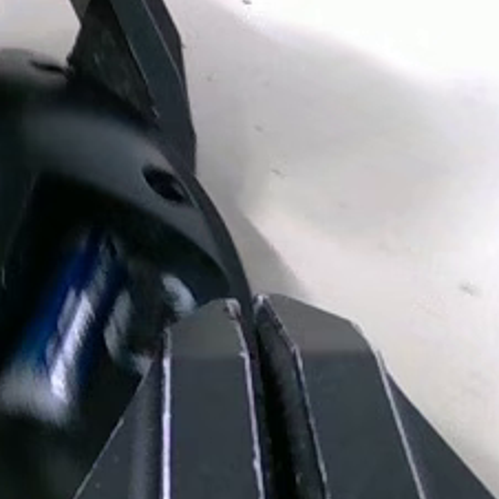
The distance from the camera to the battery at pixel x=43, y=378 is 13.4 centimeters.
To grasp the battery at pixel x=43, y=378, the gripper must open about 1.2 centimeters.
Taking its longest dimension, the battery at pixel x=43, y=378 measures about 3.4 centimeters.
